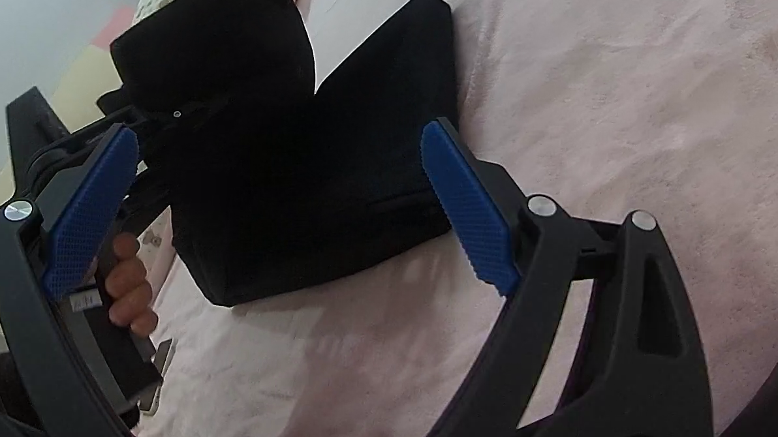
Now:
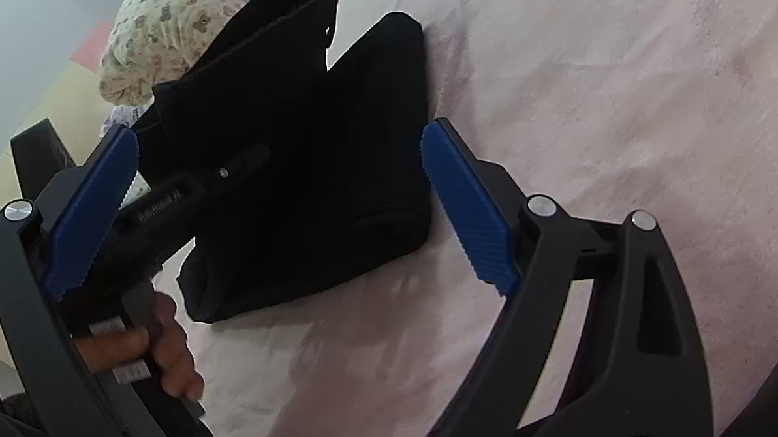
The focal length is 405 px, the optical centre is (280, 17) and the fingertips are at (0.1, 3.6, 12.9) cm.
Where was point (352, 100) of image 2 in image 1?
[377, 81]
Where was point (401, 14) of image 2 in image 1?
out of view
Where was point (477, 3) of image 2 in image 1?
out of view
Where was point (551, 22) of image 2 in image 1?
[584, 4]
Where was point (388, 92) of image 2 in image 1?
[419, 72]
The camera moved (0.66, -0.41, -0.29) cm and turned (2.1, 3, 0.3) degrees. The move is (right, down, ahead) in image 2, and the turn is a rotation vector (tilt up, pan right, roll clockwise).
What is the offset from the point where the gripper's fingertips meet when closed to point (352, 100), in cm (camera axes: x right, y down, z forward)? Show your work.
Match in image 1: (377, 81)
Lens distortion: small
Corrected for the turn = (377, 81) rotated by (-2.1, -3, -0.3) degrees = (356, 95)
Disparity in y = 95 - 100 = -5 px, too small to triangulate
Depth by eye: about 28.7 cm
Right of the camera: about 5.2 cm
Down from the camera: about 6.0 cm
Offset = (right, down, depth) - fingertips = (5.2, 6.0, 28.7) - (0.1, 3.6, 12.9) = (5.1, 2.4, 15.8) cm
Between the fingers? no
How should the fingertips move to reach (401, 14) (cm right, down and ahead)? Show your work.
Match in image 1: out of view, so can't triangulate
Depth by eye: about 31.9 cm
Right of the camera: about 9.8 cm
Down from the camera: about -0.2 cm
Offset = (right, down, depth) - fingertips = (9.8, -0.2, 31.9) - (0.1, 3.6, 12.9) = (9.7, -3.8, 19.0) cm
Between the fingers? no
